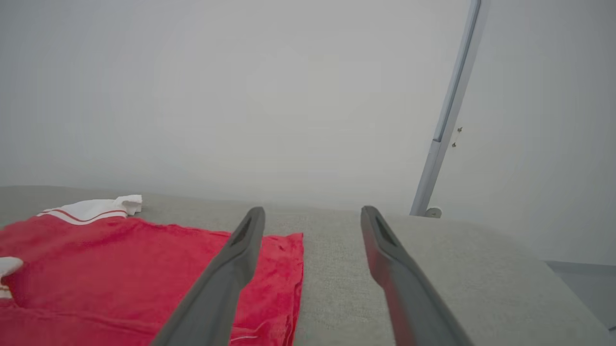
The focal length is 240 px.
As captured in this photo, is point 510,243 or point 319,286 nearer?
point 319,286

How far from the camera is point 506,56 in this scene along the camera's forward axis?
47.5 centimetres

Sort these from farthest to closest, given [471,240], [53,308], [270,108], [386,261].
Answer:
1. [270,108]
2. [471,240]
3. [53,308]
4. [386,261]

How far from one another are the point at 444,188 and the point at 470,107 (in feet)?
0.67

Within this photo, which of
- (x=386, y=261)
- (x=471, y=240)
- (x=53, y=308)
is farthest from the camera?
(x=471, y=240)

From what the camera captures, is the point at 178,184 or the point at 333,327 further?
the point at 178,184

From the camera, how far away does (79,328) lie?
19.8 cm

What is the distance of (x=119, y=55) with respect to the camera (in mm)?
459

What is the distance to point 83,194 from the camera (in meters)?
0.43

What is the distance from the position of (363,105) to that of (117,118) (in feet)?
1.78

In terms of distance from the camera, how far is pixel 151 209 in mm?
387

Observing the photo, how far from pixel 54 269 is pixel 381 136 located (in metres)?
0.57

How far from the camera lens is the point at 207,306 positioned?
0.06 m

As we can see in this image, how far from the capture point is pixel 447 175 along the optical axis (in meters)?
0.59

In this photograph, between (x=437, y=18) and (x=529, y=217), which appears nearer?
(x=437, y=18)

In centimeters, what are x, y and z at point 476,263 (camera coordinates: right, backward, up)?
(23.4, -32.0, -12.8)

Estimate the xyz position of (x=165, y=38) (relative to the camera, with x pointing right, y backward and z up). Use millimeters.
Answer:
(-270, -446, 254)

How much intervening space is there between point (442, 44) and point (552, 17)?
0.765ft

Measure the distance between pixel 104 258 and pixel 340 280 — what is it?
0.28 m

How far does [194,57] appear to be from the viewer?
1.513 ft

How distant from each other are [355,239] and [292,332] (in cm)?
16.2

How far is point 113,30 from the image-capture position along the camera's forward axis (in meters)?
0.44

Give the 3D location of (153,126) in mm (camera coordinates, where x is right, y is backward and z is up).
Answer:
(-343, -525, 100)
